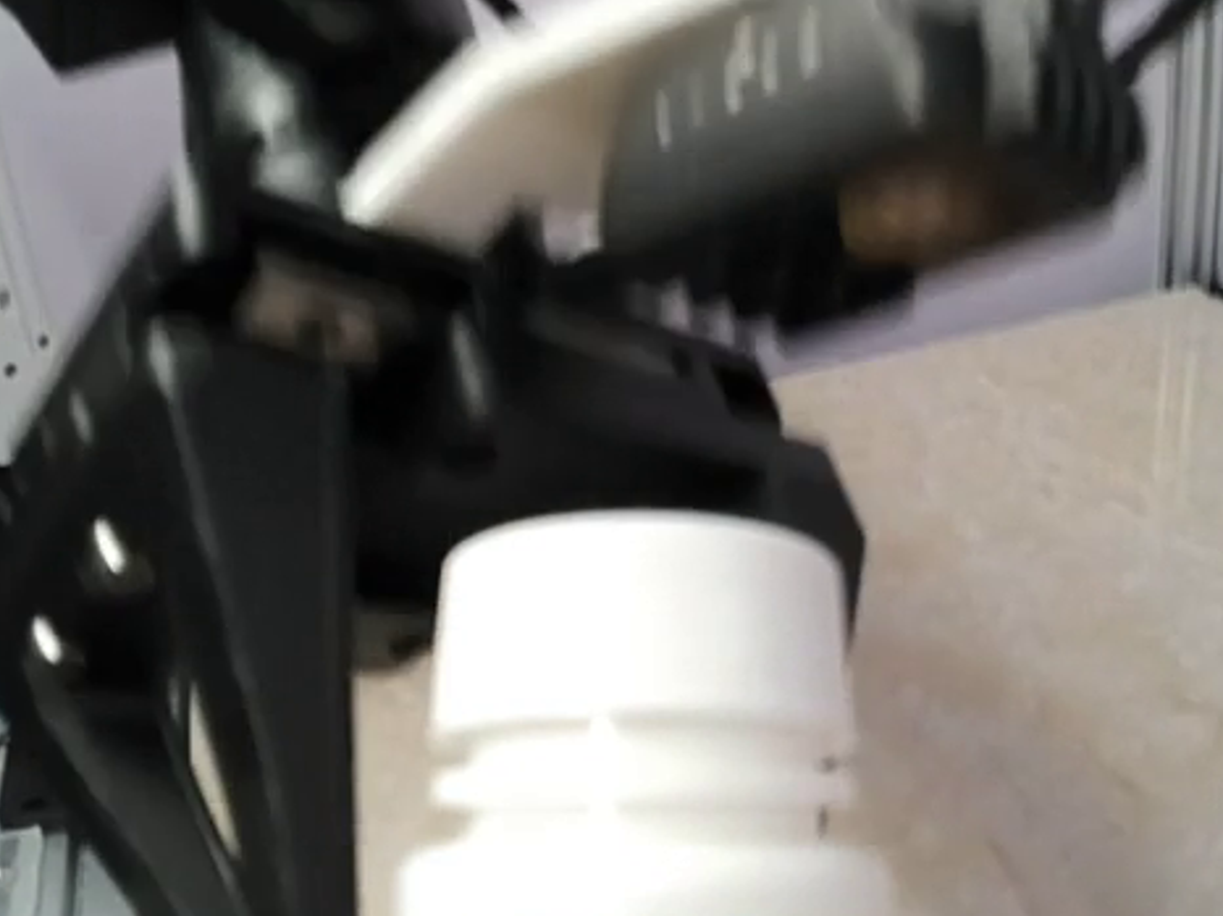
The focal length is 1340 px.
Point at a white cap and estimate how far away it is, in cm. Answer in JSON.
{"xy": [604, 612], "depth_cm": 7.9}
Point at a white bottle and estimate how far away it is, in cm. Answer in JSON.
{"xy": [644, 730], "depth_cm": 7.7}
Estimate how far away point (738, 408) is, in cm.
20.8
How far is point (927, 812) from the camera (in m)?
0.496
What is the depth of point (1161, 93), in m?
0.923
